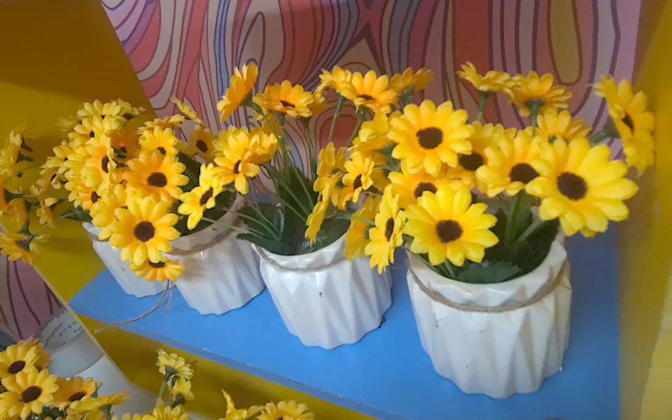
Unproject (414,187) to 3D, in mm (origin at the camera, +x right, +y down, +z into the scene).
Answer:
(40, -11, 210)

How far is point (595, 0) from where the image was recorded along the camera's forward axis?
427 millimetres

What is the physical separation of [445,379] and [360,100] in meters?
0.173

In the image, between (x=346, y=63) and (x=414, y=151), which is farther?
(x=346, y=63)

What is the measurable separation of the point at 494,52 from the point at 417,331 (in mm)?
350

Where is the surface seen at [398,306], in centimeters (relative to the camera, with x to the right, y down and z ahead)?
(4.8, 7.0, 32.3)

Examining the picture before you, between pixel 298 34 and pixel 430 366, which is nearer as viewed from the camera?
pixel 430 366

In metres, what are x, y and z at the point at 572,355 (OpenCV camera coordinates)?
(0.146, 0.083, 0.256)

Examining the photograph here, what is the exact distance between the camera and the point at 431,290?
0.774 ft

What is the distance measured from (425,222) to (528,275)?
63mm

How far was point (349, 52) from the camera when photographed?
0.580 m

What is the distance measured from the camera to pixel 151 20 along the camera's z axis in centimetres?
70.7

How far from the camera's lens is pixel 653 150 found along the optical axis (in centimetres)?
16.6

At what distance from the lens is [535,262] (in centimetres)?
21.3

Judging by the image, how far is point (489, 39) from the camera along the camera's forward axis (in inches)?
19.40

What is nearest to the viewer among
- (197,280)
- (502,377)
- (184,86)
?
(502,377)

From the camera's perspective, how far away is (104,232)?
28.1cm

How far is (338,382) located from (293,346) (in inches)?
2.00

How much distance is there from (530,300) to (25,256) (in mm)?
398

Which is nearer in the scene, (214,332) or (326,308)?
(326,308)

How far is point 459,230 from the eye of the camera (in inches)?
7.50

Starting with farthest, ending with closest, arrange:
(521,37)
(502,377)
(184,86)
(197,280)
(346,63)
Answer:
(184,86)
(346,63)
(521,37)
(197,280)
(502,377)

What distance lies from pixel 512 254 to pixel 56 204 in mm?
390
